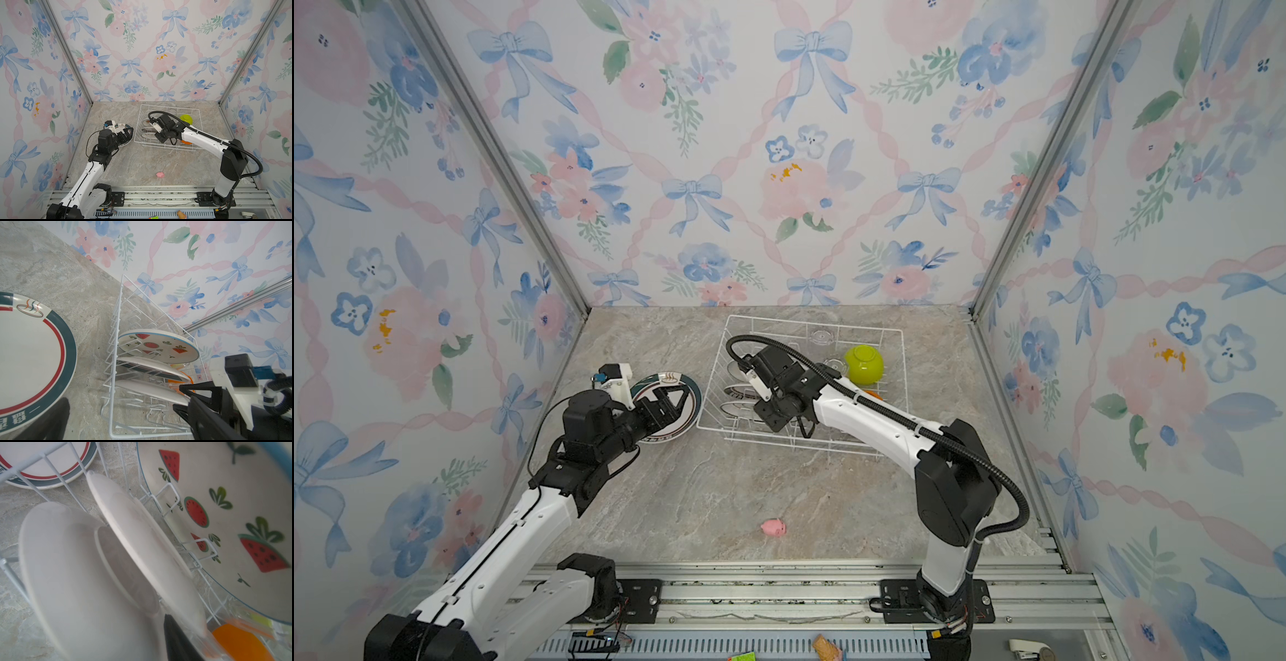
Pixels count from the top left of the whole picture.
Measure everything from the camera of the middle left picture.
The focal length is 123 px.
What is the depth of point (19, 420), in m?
0.167
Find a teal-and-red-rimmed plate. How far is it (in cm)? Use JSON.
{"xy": [7, 357], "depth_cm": 18.9}
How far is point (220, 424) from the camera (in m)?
0.066
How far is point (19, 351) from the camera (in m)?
0.201
